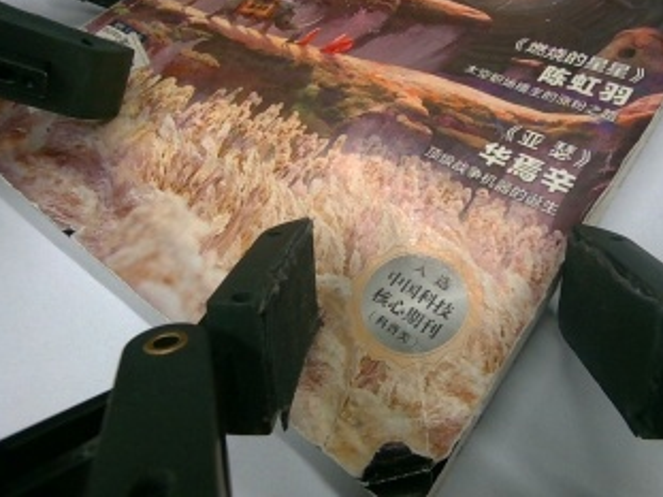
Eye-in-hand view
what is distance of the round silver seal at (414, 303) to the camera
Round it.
9 centimetres

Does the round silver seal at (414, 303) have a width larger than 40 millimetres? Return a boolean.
false

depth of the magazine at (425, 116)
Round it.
12 centimetres

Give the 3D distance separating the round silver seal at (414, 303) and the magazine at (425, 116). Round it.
5 centimetres

